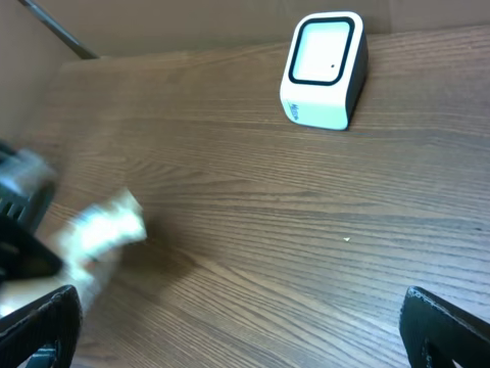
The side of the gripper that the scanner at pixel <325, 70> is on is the right.
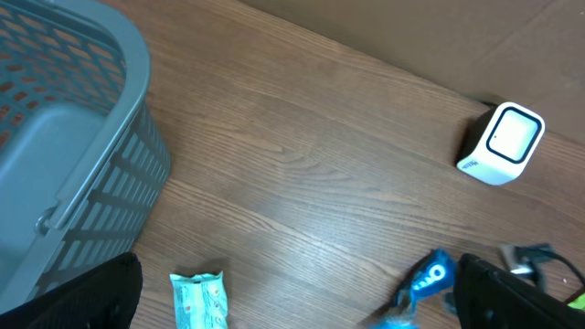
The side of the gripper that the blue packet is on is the right.
